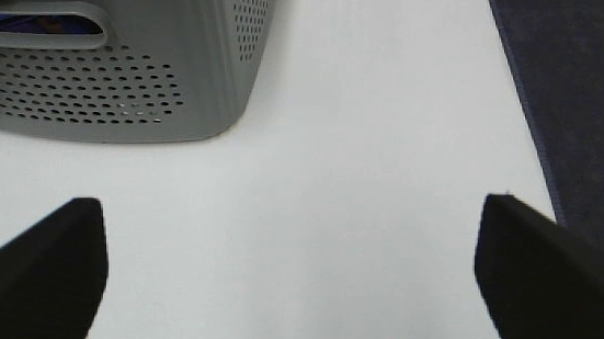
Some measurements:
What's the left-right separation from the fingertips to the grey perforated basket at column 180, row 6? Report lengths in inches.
2.4 left

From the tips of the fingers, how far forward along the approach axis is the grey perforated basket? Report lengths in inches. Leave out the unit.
8.0

